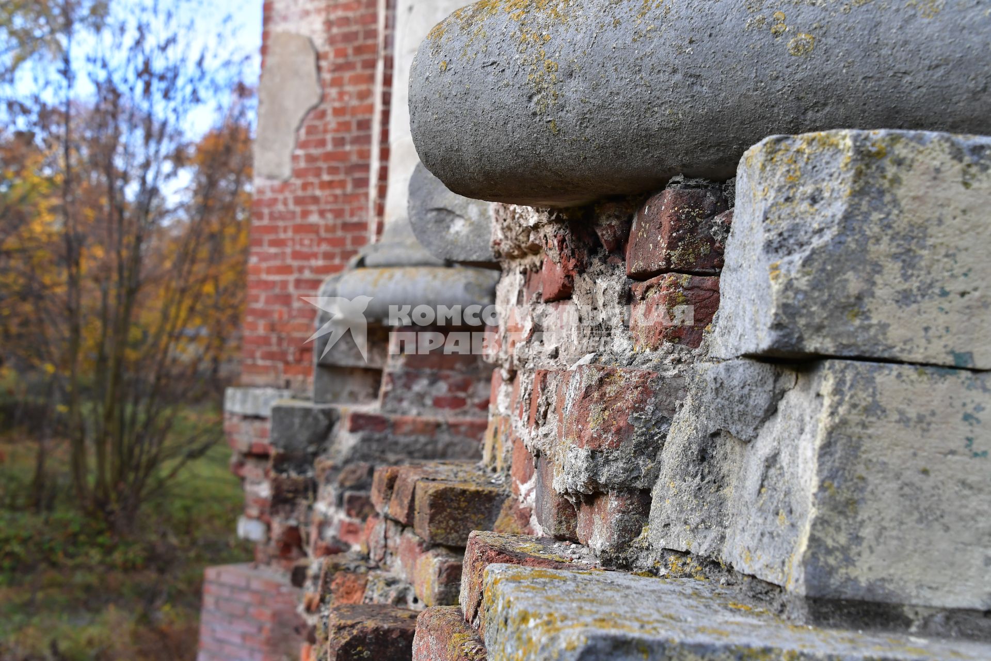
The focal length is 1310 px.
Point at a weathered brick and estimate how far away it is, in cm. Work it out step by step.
Pixel: (511, 555)
Edge pixels: (461, 574), (586, 549)
Size in the image = √((586 - 461)² + (574 - 549)²) = 127 px
True size ≈ 14.0 cm
Depth = focal length · true size / size in the image = 1310 · 14.0 / 127 = 144.4 cm
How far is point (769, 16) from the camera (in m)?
1.32
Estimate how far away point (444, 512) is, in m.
1.66
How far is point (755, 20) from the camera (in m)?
1.32
